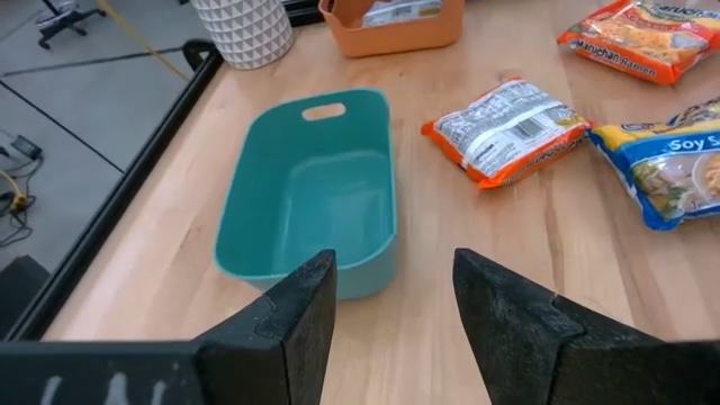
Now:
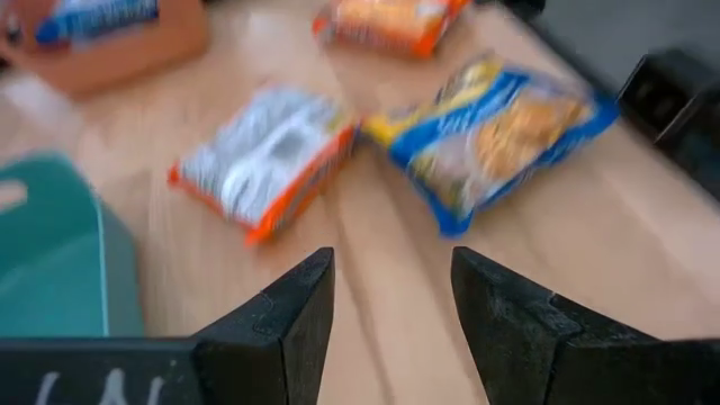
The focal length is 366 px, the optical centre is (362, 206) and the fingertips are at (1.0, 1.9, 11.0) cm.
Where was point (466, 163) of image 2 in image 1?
[691, 177]
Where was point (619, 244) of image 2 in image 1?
out of view
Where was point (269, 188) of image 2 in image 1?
[508, 154]
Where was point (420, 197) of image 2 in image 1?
[630, 193]
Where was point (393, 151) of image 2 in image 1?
[618, 153]
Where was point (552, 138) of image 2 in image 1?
out of view
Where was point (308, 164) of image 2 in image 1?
[542, 146]
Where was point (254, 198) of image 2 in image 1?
[494, 158]
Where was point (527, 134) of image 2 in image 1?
out of view
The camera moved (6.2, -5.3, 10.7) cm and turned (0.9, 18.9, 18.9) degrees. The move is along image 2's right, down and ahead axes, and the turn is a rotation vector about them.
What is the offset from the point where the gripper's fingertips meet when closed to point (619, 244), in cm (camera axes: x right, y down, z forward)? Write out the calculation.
Match in image 1: out of view, so can't triangulate
Depth ≈ 21.9 cm
Right of the camera ≈ 15.6 cm
Down from the camera ≈ 2.3 cm
Offset = (right, down, depth) - fingertips = (15.6, 2.3, 21.9) - (1.0, 1.9, 11.0) = (14.6, 0.4, 10.9) cm
Between the fingers? no
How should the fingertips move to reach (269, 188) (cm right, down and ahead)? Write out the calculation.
Match in image 1: (508, 154)
Lens distortion: small
Corrected for the turn = (508, 154) rotated by (-0.9, -18.9, -18.9) degrees = (360, 140)
Shift in x = 360 - 269 = 91 px
Pixels from centre = 360 - 362 = -2 px
Depth = (focal length × move right - pixels from centre × move ahead) / shift = (366 × 6.2 - (-2) × 10.7) / 91 = (2269.2 - (-21.4)) / 91 = 2290.6 / 91 = 25.2 cm
Right of the camera = (x - centre x) × depth / focal length = (269 - 362) × 25.2 / 366 = -6.4 cm
Down from the camera = (y - centre y) × depth / focal length = (188 - 206) × 25.2 / 366 = -1.2 cm
Offset = (right, down, depth) - fingertips = (-6.4, -1.2, 25.2) - (1.0, 1.9, 11.0) = (-7.4, -3.1, 14.2) cm
Between the fingers? no
